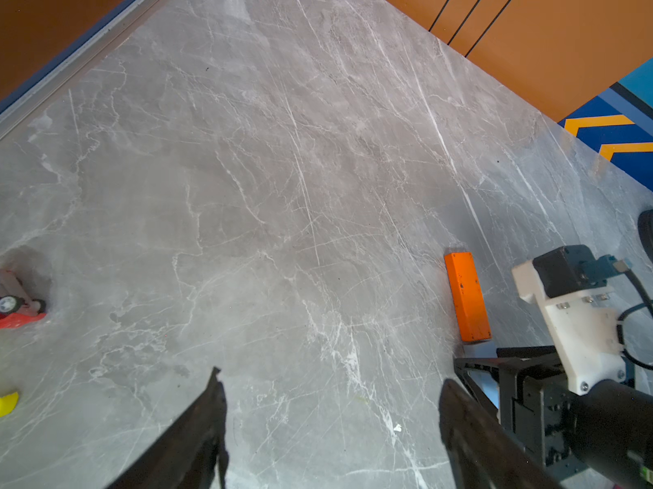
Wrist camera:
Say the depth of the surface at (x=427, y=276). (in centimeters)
30.3 centimeters.

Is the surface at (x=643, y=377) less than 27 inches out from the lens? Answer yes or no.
Yes.

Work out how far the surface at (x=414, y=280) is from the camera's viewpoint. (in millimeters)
296 millimeters.

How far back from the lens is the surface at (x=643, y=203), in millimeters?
462 millimeters.

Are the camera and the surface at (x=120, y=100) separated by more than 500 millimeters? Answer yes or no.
No.

